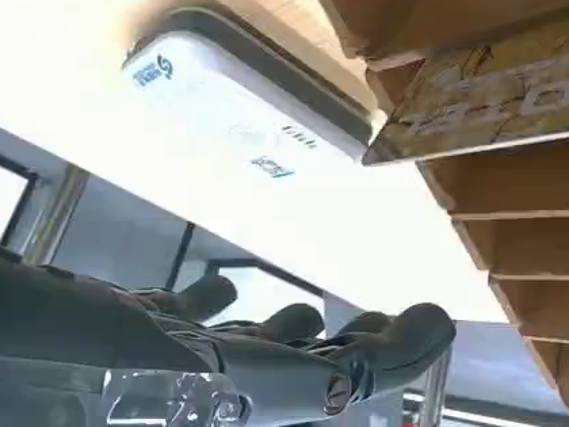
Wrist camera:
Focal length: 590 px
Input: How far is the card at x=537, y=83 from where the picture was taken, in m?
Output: 0.097 meters
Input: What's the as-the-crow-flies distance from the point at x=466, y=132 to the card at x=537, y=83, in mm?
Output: 15 millimeters
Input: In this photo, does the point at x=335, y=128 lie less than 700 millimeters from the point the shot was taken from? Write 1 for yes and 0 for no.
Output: 1
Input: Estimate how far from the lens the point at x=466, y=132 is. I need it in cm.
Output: 9.9 centimeters
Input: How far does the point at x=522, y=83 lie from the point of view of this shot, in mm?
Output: 100 millimeters
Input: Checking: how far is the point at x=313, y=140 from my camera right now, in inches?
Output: 12.0 inches
